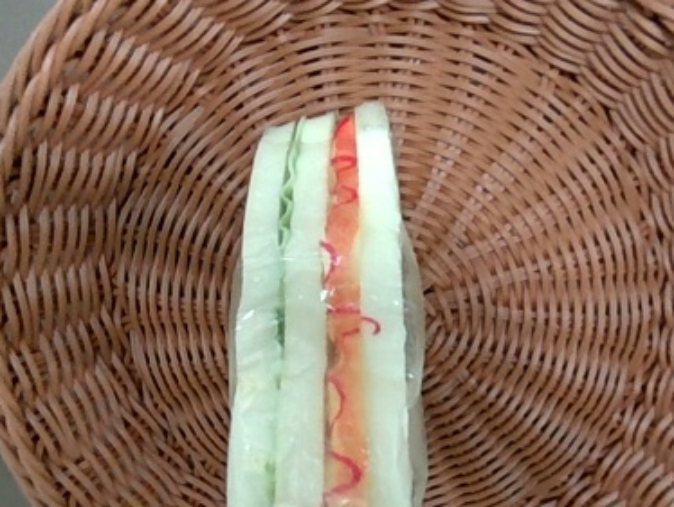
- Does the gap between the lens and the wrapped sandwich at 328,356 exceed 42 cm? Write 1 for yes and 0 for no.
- 0
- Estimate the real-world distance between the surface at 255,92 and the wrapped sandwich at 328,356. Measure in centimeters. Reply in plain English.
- The direct distance between the surface at 255,92 and the wrapped sandwich at 328,356 works out to 12.0 cm.
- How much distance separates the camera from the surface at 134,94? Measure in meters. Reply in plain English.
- The surface at 134,94 appears at a camera distance of 0.259 m.
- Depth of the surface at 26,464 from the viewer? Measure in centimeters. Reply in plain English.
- The estimated depth of the surface at 26,464 from the camera is 25.5 cm.
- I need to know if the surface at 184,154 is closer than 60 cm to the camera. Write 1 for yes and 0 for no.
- 1
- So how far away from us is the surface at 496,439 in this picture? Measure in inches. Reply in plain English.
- The surface at 496,439 lies at roughly 10.9 in from the camera.
